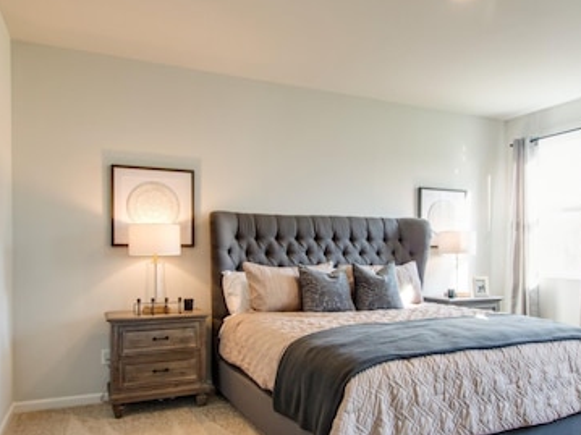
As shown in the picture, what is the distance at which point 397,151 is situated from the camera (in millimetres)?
4977

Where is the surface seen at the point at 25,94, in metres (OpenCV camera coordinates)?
(-1.92, -0.88, 3.69)

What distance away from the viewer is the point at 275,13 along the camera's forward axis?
317 cm

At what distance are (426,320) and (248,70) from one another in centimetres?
254

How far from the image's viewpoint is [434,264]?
5106mm

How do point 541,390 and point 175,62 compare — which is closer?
point 541,390

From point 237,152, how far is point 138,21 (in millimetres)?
1296

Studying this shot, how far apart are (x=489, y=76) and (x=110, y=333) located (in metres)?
3.72

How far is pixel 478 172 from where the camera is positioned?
5403mm

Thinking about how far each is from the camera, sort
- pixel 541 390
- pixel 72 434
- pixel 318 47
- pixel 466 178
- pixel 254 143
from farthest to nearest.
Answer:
pixel 466 178 → pixel 254 143 → pixel 318 47 → pixel 72 434 → pixel 541 390

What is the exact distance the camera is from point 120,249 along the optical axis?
3.87 m

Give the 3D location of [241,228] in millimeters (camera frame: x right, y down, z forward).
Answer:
(-400, 107, 4081)

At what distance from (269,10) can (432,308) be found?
251 centimetres

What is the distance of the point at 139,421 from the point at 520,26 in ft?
12.3

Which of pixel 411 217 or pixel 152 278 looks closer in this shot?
pixel 152 278

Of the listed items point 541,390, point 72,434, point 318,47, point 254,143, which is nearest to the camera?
point 541,390

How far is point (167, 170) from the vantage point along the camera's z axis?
3997 mm

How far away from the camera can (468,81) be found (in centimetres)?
430

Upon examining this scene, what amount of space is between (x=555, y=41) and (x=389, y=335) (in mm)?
2516

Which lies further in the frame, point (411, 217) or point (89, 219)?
point (411, 217)

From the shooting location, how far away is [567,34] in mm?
3307

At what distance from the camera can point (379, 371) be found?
206cm

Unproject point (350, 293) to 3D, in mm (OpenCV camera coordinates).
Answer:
(491, 622, 3799)
